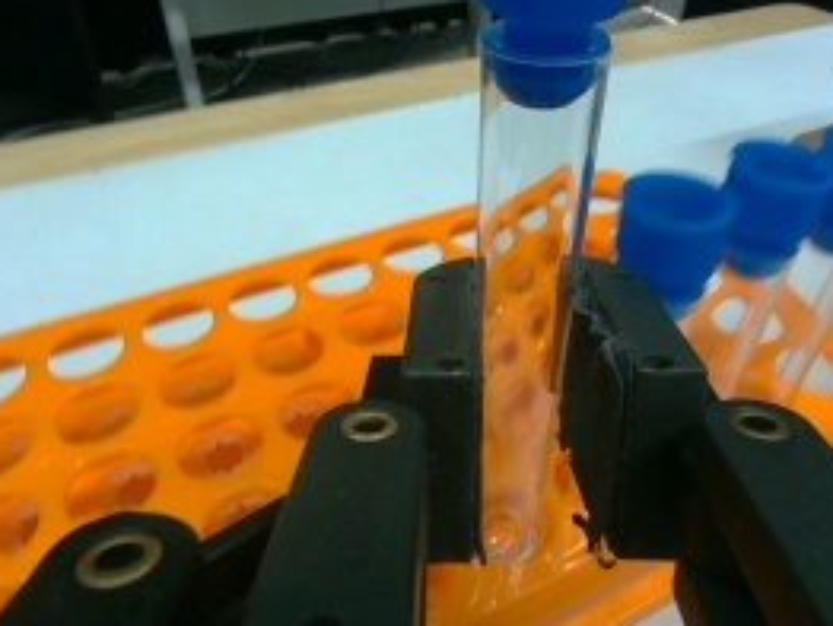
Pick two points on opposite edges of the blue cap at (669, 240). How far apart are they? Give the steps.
Physical span ≈ 1.5 cm
Edges: (621, 223), (720, 258)
Apparent span = √((720 - 621)² + (258 - 223)²) = 105 px
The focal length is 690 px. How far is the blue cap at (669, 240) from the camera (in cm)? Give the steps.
Depth = focal length × physical span / apparent span = 690 × 1.5 / 105 = 9.9 cm
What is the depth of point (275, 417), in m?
0.156
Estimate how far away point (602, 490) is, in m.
0.081
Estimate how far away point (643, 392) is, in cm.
7.3
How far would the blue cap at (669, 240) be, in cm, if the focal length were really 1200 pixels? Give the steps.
Depth = focal length × physical span / apparent span = 1200 × 1.5 / 105 = 17.1 cm
